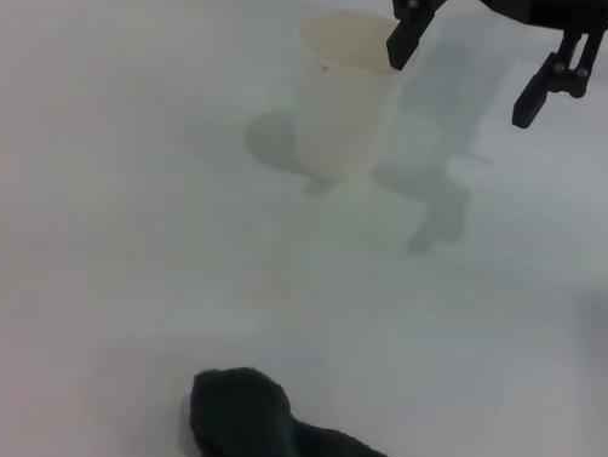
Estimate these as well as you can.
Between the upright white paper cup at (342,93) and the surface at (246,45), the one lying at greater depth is the surface at (246,45).
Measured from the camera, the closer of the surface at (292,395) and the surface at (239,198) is the surface at (292,395).
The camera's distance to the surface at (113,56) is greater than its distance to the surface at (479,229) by 3 inches.
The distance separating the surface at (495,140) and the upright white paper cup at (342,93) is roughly 6 inches.
